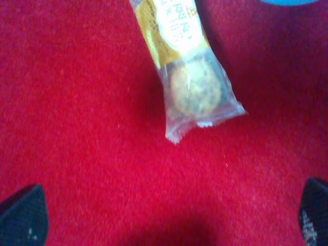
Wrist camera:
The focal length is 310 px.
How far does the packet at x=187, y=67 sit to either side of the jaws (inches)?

0.4 inches to the right

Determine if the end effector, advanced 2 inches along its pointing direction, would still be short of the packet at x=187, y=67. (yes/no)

yes

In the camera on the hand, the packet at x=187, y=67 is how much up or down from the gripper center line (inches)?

1.4 inches up

